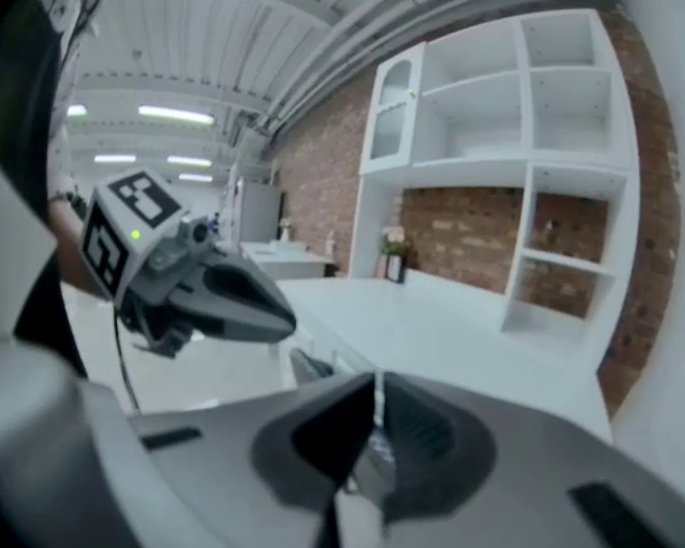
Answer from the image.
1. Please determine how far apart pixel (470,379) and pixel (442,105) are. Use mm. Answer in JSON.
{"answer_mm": 996}
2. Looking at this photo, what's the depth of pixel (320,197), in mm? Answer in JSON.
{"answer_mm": 1900}
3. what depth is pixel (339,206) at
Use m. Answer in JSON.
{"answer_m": 1.627}
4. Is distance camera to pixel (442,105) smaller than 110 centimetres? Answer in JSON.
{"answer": true}
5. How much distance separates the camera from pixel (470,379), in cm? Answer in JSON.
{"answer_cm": 28.9}
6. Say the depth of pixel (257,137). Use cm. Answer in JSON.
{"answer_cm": 326.8}
